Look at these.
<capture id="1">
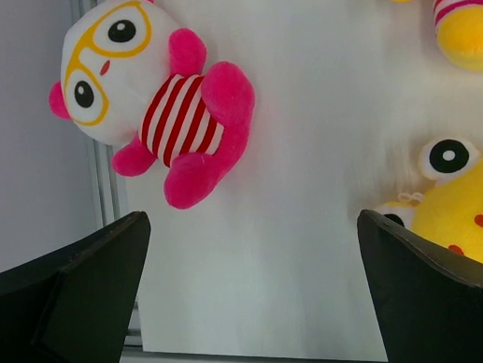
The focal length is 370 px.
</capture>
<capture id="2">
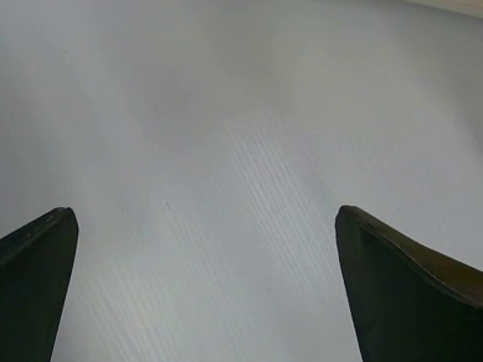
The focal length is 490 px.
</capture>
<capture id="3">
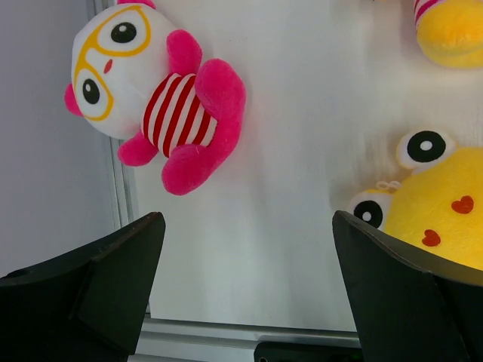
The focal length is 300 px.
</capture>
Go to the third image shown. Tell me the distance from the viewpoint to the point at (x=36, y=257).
12.1 inches

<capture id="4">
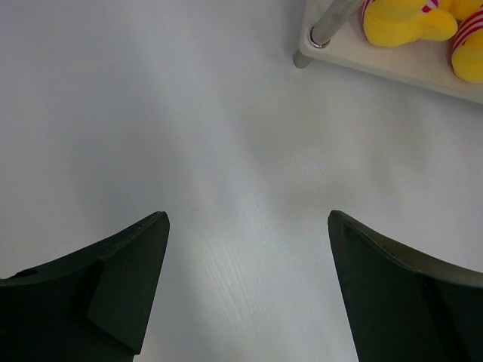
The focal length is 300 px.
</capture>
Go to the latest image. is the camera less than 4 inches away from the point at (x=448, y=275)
Yes

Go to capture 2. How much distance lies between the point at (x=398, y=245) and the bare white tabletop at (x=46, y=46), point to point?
13.7 inches

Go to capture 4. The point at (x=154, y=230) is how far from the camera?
5.0 inches

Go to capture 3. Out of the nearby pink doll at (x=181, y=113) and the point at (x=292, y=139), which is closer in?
The nearby pink doll at (x=181, y=113)

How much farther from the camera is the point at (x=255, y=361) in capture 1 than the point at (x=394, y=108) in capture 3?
3.5 inches

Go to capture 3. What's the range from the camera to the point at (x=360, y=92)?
10.3 inches

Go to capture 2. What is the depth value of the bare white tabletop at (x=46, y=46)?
14.8 inches

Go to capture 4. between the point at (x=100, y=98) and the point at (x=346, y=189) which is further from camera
The point at (x=346, y=189)

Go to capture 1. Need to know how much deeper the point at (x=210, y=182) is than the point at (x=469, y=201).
2.6 inches

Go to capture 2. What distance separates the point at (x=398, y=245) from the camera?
4.4 inches

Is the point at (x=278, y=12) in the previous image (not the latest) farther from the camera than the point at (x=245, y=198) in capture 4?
No

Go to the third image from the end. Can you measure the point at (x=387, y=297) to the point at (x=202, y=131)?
12.7 inches

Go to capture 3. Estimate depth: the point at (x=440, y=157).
7.9 inches

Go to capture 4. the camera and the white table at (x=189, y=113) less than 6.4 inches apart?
No

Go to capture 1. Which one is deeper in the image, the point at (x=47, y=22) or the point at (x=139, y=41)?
The point at (x=47, y=22)

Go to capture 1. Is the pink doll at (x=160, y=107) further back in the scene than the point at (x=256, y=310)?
No

